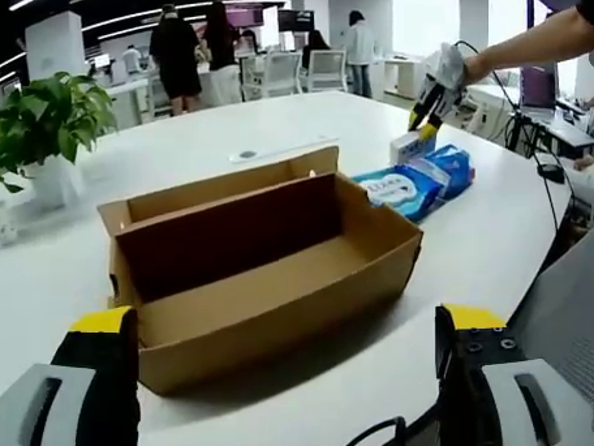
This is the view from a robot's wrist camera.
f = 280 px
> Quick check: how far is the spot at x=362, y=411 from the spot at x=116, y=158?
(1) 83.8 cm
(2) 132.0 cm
1
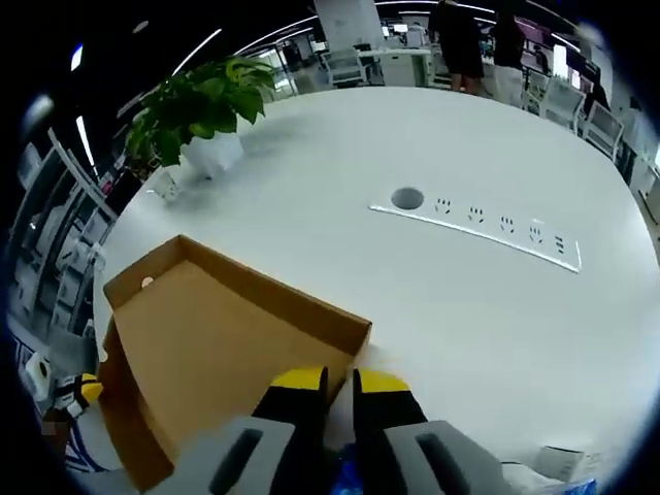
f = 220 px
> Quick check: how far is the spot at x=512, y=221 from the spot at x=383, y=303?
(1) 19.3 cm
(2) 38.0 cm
1
